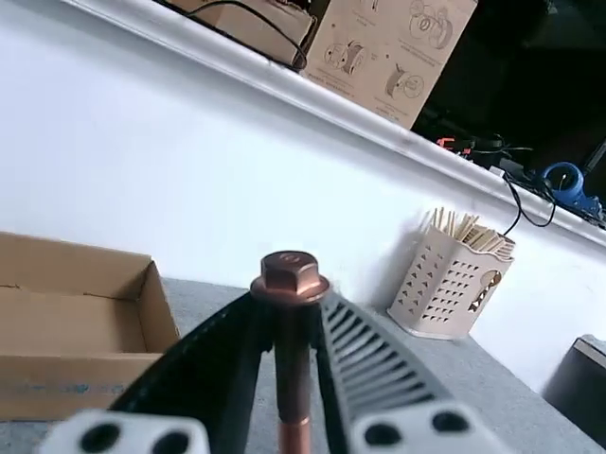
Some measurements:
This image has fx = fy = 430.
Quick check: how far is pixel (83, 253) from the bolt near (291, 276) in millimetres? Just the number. 328
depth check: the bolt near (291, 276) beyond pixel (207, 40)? Nope
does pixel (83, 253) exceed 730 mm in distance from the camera Nope
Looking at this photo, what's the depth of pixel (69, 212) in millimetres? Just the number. 419
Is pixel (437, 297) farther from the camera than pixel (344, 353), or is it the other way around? pixel (437, 297)
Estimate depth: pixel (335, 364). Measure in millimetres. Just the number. 92
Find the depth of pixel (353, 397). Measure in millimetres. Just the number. 83
